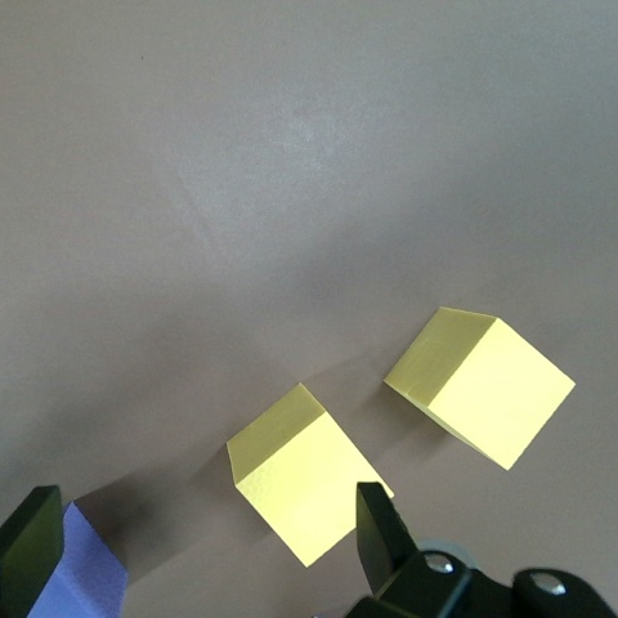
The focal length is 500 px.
In the direction the fingers point, how far is the purple block at pixel [86, 585] ahead of the jaws?
9.1 centimeters
How big a vertical shift, in the tool frame, aims the gripper at the purple block at pixel [86, 585]?
down: 9.9 centimeters
Should the end effector go left or right so it's aligned with the purple block at pixel [86, 585]?
left
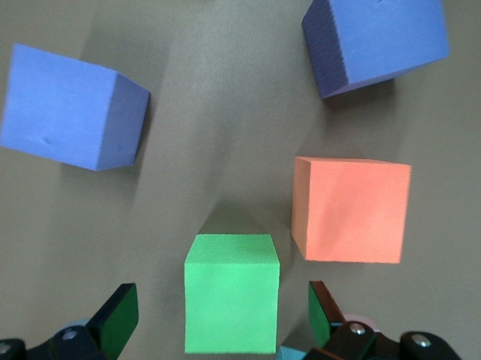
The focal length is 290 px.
In the direction the fingers point, how far is the green block at pixel [233, 270] ahead of the jaws?
1.7 centimeters
How big a vertical shift, in the tool frame, aims the gripper at the green block at pixel [233, 270]?
up: 0.2 centimeters
Should the end effector go left or right so it's aligned with the orange block at pixel [349, 202]?
right
